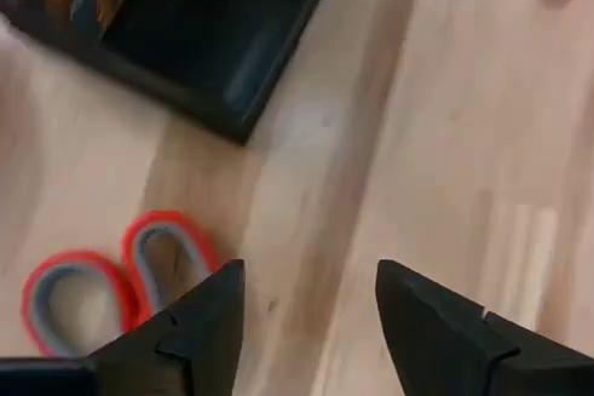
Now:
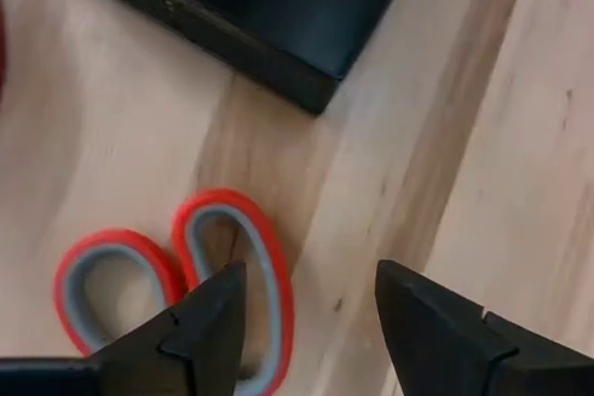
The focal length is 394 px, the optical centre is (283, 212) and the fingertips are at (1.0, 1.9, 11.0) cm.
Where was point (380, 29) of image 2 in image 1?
[291, 72]
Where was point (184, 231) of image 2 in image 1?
[133, 248]
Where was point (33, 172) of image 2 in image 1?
[4, 206]
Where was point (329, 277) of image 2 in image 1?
[262, 281]
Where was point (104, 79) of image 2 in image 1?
[65, 125]
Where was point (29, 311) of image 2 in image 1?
[0, 325]
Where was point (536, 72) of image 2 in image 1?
[426, 98]
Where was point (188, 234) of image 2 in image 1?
[136, 250]
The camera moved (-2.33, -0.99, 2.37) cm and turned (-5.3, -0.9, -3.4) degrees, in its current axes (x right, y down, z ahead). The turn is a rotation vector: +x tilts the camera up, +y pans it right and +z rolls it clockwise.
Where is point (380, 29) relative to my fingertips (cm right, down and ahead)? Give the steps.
Match in image 1: (291, 72)
Lens distortion: small
With the camera's turn undone = (291, 72) rotated by (5.3, 0.9, 3.4) degrees = (307, 30)
Disparity in x = 307 - 380 = -73 px
Pixels from centre = 307 - 283 = 24 px
Depth = (focal length × move right - pixels from centre × move ahead) / disparity = (394 × (-2.33) - 24 × 2.37) / (-73) = (-918.02 - 56.88) / (-73) = -974.9 / (-73) = 13.4 cm
Right of the camera = (x - centre x) × depth / focal length = (380 - 283) × 13.4 / 394 = 3.3 cm
Down from the camera = (y - centre y) × depth / focal length = (29 - 212) × 13.4 / 394 = -6.2 cm
From the fingertips = (right, down, depth) - fingertips = (3.3, -6.2, 13.4) - (1.0, 1.9, 11.0) = (2.3, -8.1, 2.4) cm
Between the fingers? no
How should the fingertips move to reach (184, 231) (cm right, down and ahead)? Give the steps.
Match in image 1: (133, 248)
Lens distortion: small
With the camera's turn undone = (133, 248) rotated by (5.3, 0.9, 3.4) degrees = (140, 203)
Disparity in x = 140 - 184 = -44 px
Pixels from centre = 140 - 283 = -143 px
Depth = (focal length × move right - pixels from centre × move ahead) / disparity = (394 × (-2.33) - (-143) × 2.37) / (-44) = (-918.02 - (-338.91)) / (-44) = -579.11 / (-44) = 13.2 cm
Right of the camera = (x - centre x) × depth / focal length = (184 - 283) × 13.2 / 394 = -3.3 cm
Down from the camera = (y - centre y) × depth / focal length = (231 - 212) × 13.2 / 394 = 0.6 cm
From the fingertips = (right, down, depth) - fingertips = (-3.3, 0.6, 13.2) - (1.0, 1.9, 11.0) = (-4.3, -1.3, 2.2) cm
Between the fingers? no
